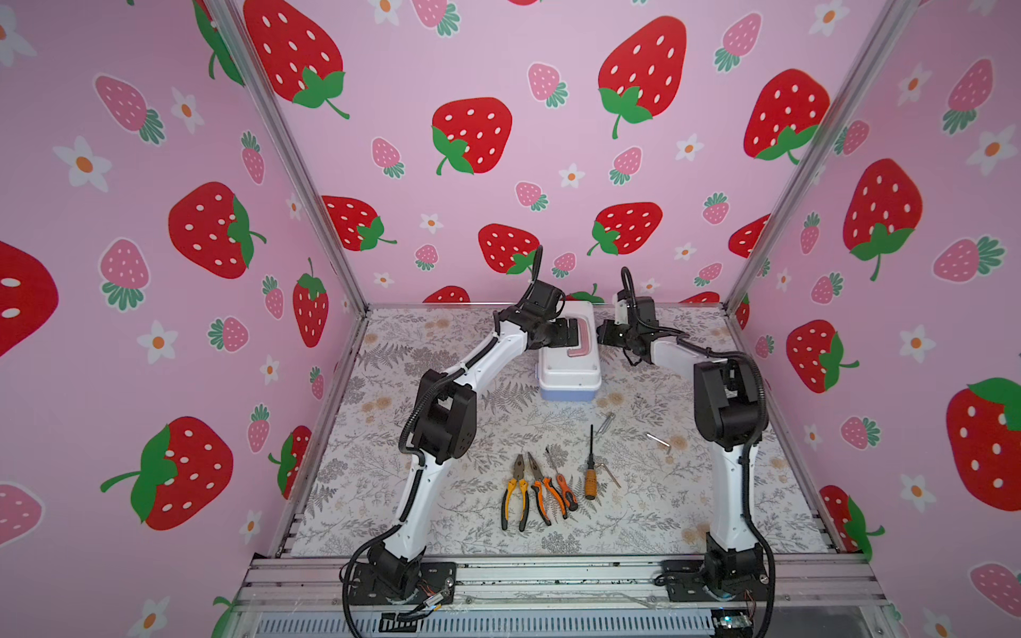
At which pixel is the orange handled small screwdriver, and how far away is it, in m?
(569, 498), 0.840 m
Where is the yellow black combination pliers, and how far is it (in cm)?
(519, 464), 90.2 cm
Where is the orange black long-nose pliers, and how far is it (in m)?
(538, 486), 0.869 m
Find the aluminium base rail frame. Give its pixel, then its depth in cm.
(827, 597), 74.1 cm
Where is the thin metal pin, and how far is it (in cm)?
(603, 465), 90.8 cm
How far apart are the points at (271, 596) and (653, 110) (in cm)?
126.2
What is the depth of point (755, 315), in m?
1.21
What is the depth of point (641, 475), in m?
0.90
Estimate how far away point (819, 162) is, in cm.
89.0
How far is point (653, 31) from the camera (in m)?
0.74
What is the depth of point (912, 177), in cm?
68.7
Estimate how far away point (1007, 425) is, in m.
0.55
